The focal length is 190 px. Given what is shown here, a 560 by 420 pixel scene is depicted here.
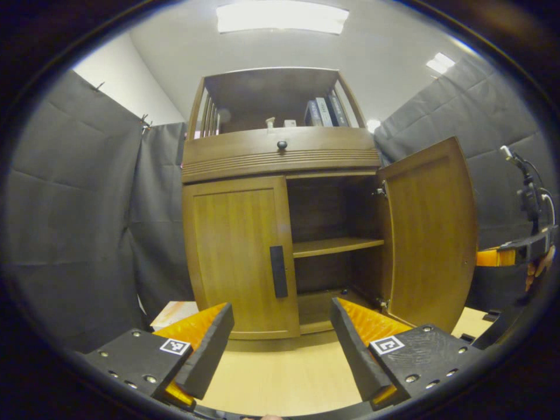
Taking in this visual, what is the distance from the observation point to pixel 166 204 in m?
0.981

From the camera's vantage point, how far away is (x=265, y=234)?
471 mm

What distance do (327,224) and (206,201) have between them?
0.560 m

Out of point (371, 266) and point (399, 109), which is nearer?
point (371, 266)

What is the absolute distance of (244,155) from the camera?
0.495 metres

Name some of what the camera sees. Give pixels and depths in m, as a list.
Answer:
- wooden shoe cabinet (281, 157): 0.497 m
- dark vertical handle (279, 271): 0.434 m
- inner shelf (336, 246): 0.515 m

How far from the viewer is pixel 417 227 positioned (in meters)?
0.339

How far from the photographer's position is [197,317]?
10.9cm

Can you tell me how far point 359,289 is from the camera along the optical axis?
68.7 centimetres

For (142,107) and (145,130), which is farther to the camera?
(142,107)

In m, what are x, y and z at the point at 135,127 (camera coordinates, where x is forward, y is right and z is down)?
(0.943, -1.072, -0.705)

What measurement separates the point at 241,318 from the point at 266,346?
209 mm

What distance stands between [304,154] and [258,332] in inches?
23.99

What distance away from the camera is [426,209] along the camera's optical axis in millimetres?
309

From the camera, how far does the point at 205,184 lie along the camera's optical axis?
0.477 metres

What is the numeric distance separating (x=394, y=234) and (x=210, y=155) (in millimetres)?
571

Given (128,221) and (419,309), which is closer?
(419,309)

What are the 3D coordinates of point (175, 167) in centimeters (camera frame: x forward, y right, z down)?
(105.3, -67.7, -31.5)
